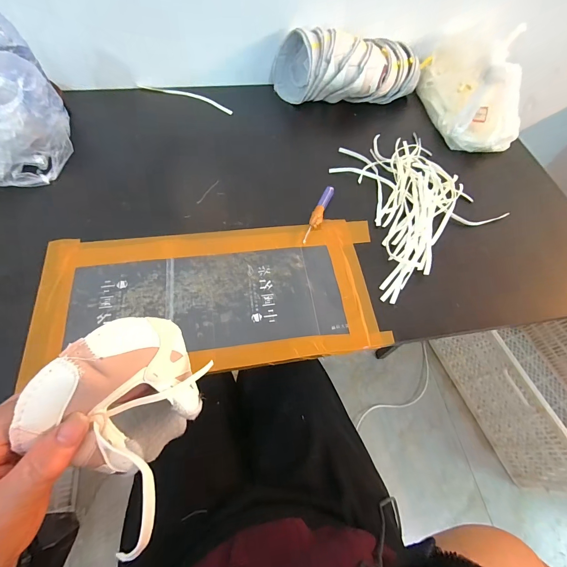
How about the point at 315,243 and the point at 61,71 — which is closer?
the point at 315,243

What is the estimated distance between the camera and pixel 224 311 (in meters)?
0.401

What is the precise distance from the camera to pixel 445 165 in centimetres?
61.0

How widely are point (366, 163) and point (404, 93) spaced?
22.8 centimetres

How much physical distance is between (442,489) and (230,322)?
1004 mm

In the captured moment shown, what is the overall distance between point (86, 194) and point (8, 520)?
0.438 meters

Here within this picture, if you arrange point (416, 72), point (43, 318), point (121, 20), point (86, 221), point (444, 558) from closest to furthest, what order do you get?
1. point (444, 558)
2. point (43, 318)
3. point (86, 221)
4. point (121, 20)
5. point (416, 72)

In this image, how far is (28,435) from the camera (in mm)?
189

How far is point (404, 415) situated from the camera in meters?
1.063

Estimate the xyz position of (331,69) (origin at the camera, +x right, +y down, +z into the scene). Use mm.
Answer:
(90, -397, 565)

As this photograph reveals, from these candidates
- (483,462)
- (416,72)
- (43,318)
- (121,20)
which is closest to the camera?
(43,318)

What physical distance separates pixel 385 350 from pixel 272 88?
36.26 inches

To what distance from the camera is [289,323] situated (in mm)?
400

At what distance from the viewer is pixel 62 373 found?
0.588 ft

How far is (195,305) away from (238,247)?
10.9cm

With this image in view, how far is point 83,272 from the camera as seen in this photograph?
0.415m

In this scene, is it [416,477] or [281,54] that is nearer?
[281,54]

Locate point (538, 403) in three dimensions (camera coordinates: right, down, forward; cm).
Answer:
(68.2, 32.2, 81.5)

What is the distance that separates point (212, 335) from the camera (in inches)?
15.15

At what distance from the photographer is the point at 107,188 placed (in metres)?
0.492

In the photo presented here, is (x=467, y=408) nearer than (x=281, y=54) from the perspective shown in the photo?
No

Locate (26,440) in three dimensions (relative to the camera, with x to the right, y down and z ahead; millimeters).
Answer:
(-160, 97, 189)

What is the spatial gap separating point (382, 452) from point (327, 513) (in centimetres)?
71.5
